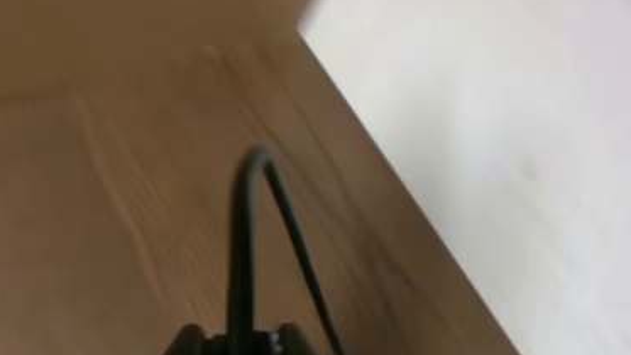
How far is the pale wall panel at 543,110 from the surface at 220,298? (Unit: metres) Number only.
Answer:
0.375
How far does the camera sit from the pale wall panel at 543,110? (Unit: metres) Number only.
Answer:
0.568
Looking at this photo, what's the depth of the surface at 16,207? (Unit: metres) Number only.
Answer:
0.536
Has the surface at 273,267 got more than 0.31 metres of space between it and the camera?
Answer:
Yes.
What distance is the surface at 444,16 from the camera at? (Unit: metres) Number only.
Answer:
0.616
